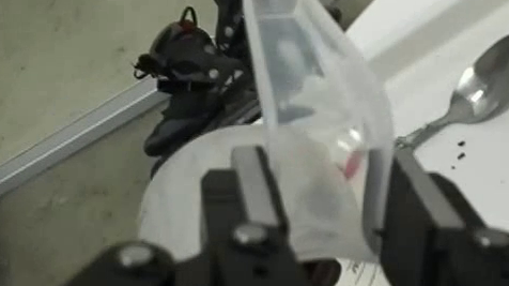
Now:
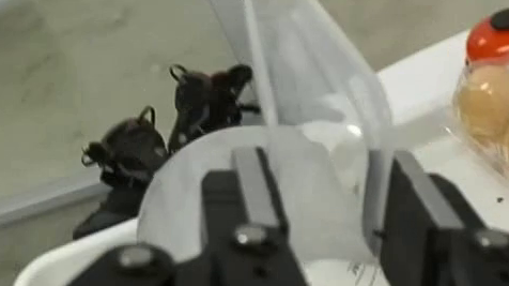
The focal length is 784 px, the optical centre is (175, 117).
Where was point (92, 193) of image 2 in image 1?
[152, 103]
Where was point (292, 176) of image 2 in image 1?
moved
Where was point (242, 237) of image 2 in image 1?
on the gripper
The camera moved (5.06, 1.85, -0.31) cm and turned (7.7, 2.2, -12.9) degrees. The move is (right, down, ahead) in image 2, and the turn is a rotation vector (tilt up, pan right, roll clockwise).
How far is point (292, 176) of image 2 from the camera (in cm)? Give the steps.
Match in image 1: it moved, so can't triangulate
Depth: about 16.9 cm
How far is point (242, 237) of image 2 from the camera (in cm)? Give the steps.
Match in image 1: it moves with the camera, so can't triangulate
Depth: about 12.9 cm
